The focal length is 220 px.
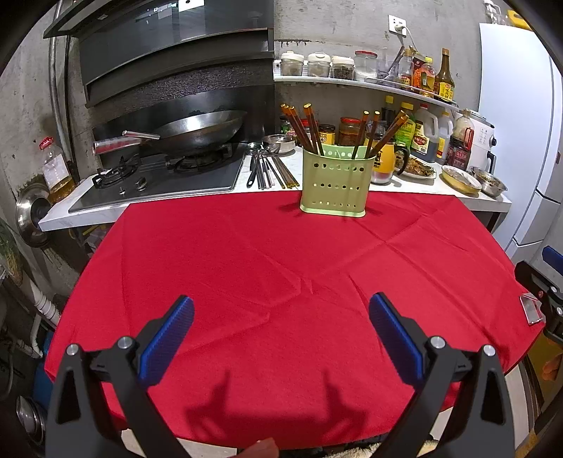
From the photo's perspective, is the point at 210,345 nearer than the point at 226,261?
Yes

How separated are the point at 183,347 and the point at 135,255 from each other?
22.6 centimetres

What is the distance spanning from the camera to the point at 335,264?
0.336 m

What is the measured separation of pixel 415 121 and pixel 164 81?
3.501 feet

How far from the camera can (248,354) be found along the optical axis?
229 mm

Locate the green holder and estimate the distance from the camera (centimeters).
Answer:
(334, 183), 39.4 centimeters

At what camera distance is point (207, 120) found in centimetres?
70.8

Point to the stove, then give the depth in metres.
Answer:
(158,176), 0.628 metres

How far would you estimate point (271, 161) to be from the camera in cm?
68.9

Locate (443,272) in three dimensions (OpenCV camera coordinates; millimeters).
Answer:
(293, 63, 306)

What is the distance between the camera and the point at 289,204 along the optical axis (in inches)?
18.48

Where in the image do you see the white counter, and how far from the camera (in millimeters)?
(239, 186), 551 millimeters

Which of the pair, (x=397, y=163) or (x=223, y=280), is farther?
(x=397, y=163)

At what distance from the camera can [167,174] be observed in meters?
0.631

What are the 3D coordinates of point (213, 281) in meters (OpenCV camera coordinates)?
(-0.102, 0.067, 0.313)

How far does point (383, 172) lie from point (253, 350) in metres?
0.525

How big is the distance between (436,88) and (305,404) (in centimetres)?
106.1

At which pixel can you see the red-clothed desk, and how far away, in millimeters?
(282, 267), 335 millimeters

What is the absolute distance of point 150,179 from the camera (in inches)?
24.03

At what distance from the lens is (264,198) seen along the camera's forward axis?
1.609ft

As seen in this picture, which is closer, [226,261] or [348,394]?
[348,394]
